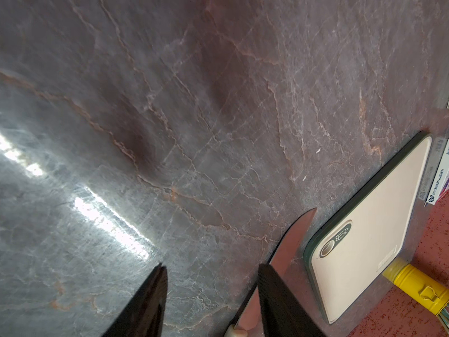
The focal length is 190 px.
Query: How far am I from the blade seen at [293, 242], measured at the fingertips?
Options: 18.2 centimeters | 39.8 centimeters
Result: 18.2 centimeters
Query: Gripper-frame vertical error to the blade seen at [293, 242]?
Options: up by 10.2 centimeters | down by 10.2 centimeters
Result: down by 10.2 centimeters
